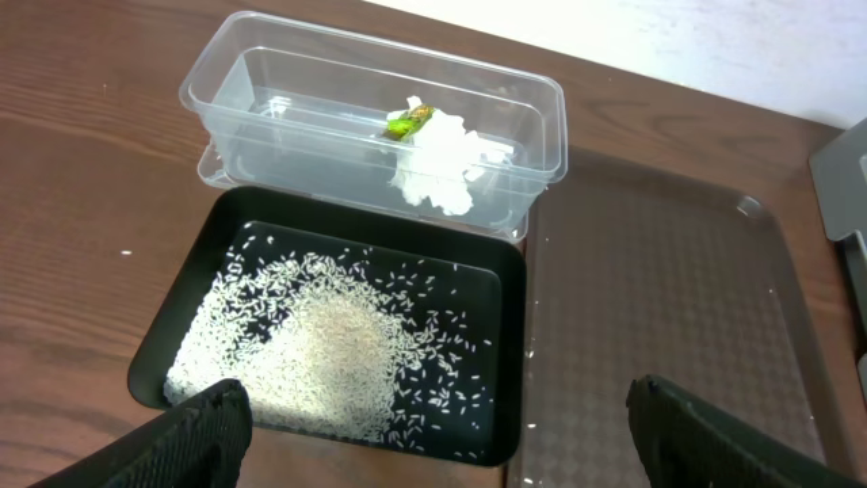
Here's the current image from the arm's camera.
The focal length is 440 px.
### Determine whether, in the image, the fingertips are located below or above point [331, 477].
The fingertips appear above point [331, 477] in the image.

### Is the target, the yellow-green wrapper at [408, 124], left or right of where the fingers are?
Left, I think.

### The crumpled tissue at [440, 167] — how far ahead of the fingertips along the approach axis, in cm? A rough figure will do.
Estimated 29 centimetres.

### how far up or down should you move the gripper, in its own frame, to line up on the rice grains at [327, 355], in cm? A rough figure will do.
It's 16 centimetres down.

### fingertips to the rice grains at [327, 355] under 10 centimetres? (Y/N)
N

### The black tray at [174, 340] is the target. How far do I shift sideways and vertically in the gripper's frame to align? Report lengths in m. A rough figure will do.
It's 0.20 metres left and 0.14 metres down in the gripper's frame.

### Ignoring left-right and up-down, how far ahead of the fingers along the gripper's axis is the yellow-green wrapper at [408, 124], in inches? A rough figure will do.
I'd say 11 inches.

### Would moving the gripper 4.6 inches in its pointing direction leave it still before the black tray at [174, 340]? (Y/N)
Y

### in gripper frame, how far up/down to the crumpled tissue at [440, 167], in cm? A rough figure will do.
Shift 3 centimetres down.

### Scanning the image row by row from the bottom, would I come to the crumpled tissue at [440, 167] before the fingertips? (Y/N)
N.

